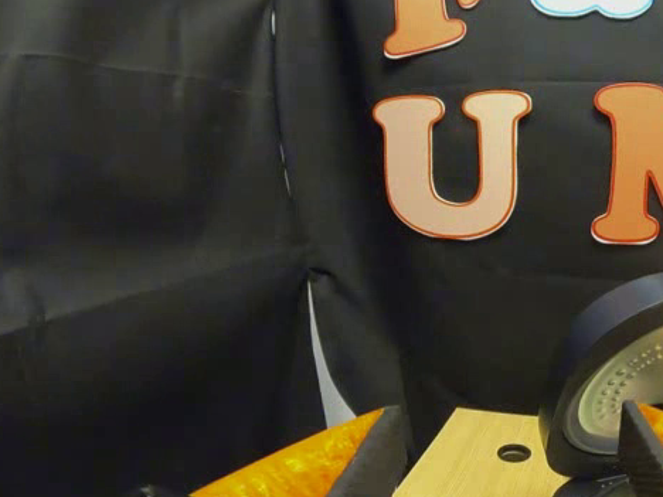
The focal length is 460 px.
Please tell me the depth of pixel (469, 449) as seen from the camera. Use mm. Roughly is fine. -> 674
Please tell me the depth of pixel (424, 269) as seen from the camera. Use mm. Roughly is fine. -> 886
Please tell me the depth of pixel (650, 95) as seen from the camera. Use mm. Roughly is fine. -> 549
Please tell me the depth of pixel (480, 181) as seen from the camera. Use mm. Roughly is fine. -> 758
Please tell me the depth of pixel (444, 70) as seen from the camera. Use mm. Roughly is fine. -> 757
